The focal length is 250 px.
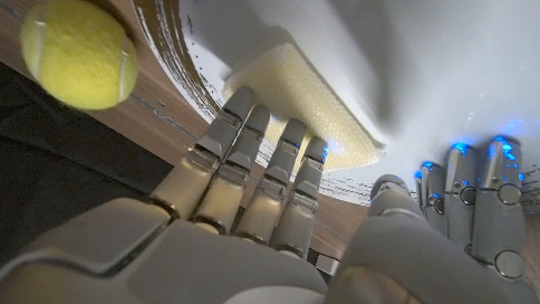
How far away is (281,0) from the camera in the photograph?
0.112 meters

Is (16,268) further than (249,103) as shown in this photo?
No

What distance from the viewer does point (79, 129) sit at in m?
0.473

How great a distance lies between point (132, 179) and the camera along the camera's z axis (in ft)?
1.665

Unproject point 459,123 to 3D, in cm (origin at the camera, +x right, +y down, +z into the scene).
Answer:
(9.4, -1.2, 12.6)

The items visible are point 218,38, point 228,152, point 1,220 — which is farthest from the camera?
point 1,220

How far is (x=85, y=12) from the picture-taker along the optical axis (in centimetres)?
15.7

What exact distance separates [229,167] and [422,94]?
96mm

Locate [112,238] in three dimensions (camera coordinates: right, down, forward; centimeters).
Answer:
(-3.9, 2.0, 6.0)

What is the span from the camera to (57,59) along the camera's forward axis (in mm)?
147

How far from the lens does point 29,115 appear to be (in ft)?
1.429

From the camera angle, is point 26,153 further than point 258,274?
Yes

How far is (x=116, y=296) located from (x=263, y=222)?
60mm

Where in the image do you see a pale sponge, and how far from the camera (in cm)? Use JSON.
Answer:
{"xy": [324, 95], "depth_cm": 13.2}

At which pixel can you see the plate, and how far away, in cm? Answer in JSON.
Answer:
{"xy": [441, 45], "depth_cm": 10.3}

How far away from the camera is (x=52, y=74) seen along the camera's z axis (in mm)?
150

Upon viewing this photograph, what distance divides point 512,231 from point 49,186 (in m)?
0.602

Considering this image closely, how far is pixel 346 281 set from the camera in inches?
2.01

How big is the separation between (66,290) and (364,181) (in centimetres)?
18.4

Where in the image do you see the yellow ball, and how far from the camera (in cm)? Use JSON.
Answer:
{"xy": [79, 50], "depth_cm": 15.0}
